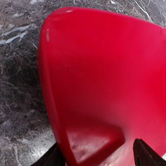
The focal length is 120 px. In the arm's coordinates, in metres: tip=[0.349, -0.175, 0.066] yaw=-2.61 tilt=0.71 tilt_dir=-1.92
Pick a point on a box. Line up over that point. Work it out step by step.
Box: at (110, 76)
Spot straight below the gripper: (100, 146)
Offset right in the image ≈ 0.006 m
Offset up in the image ≈ 0.059 m
Image right, in the arm's axes = (cos(yaw), sin(yaw)) = (cos(-2.61), sin(-2.61)) = (-0.862, -0.507)
Image up, in the arm's axes = (-sin(yaw), cos(yaw)) = (0.507, -0.862)
Move = offset right · image right + offset up · image up = 0.006 · (-0.862, -0.507) + 0.059 · (0.507, -0.862) = (0.025, -0.054) m
New position = tip + move = (0.349, -0.175) + (0.025, -0.054) = (0.374, -0.229) m
Length of the move = √(0.025² + (-0.054)²) = 0.060 m
Lined up already (within 0.02 m)? 0.060 ≥ 0.02, so no
